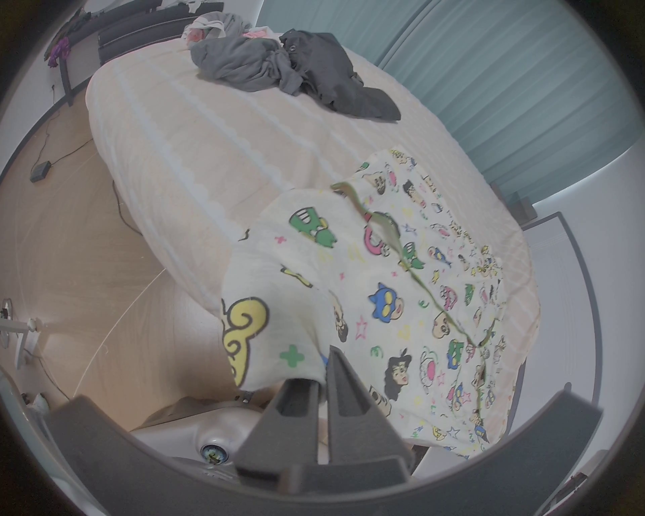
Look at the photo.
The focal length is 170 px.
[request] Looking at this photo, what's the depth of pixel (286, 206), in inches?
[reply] roughly 6.2 inches
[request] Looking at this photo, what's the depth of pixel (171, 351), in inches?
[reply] roughly 14.9 inches
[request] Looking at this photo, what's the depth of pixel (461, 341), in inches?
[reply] roughly 9.2 inches
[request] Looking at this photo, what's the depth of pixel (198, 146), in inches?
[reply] roughly 6.0 inches
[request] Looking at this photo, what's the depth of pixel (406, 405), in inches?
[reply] roughly 6.1 inches
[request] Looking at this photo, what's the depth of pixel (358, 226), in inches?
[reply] roughly 7.1 inches
